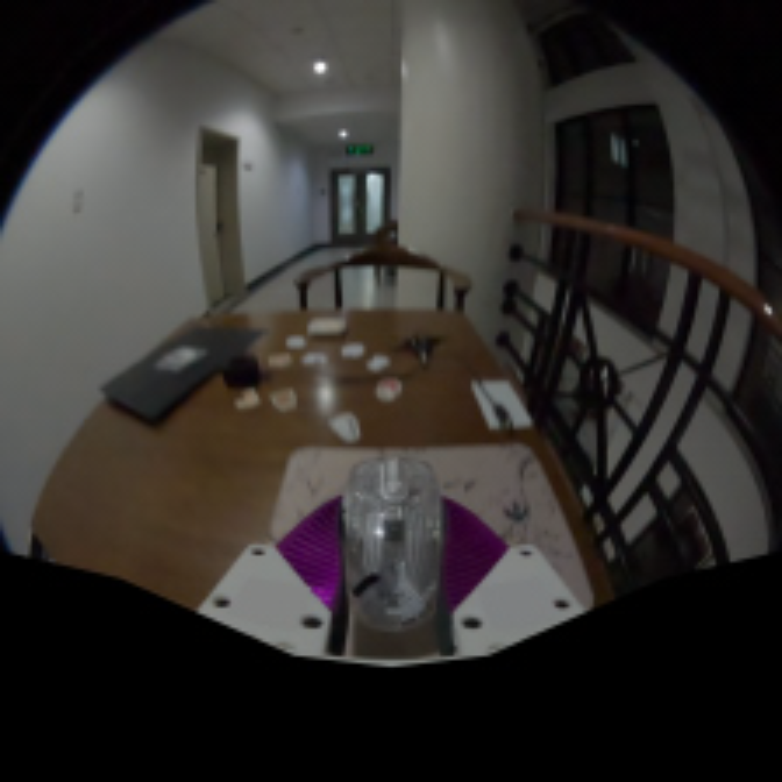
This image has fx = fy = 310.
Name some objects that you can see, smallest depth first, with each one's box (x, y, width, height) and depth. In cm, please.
1. floral placemat: [272, 443, 321, 164]; 27.8 cm
2. small white packet: [328, 412, 32, 31]; 35.9 cm
3. small black box: [223, 356, 39, 32]; 41.2 cm
4. white notepad: [471, 381, 63, 48]; 41.9 cm
5. black laptop: [101, 328, 161, 94]; 44.4 cm
6. small white packet: [367, 353, 24, 21]; 49.3 cm
7. small white packet: [342, 342, 25, 18]; 52.2 cm
8. wooden chair: [293, 244, 178, 67]; 127.8 cm

